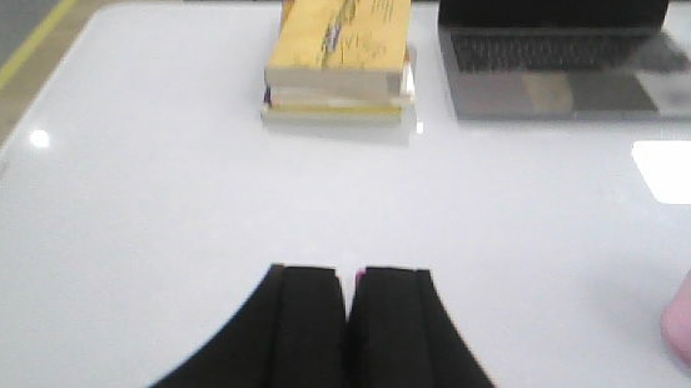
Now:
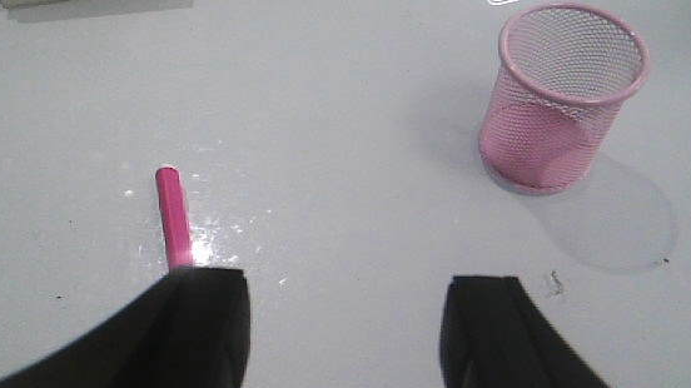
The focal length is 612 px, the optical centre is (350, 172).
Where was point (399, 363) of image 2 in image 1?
out of view
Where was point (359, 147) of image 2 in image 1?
[540, 298]
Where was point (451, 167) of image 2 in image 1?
[629, 339]
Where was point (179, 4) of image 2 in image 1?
[397, 143]
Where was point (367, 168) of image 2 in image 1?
[545, 319]
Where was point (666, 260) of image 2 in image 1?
out of view
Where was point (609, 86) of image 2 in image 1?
out of view
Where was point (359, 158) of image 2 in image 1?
[539, 308]
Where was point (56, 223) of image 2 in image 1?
hidden
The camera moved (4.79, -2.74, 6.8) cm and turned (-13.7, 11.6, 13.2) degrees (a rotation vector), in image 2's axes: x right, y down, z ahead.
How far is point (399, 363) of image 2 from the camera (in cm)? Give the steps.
Same point in image 1: out of view, so can't triangulate
Depth by eye ≈ 36.2 cm
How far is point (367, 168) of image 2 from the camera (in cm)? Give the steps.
Same point in image 1: (545, 319)
Lens distortion: small
Without the rotation = (545, 319) rotated by (13.7, -11.6, -13.2) degrees = (423, 136)
Parallax in x = 423 - 367 = 56 px
Pixels from centre = 423 - 350 = 73 px
Depth = (focal length * move right - pixels from centre * move ahead) / parallax = (612 * 4.79 - 73 * 6.8) / 56 = (2931.48 - 496.4) / 56 = 2435.08 / 56 = 43.5 cm
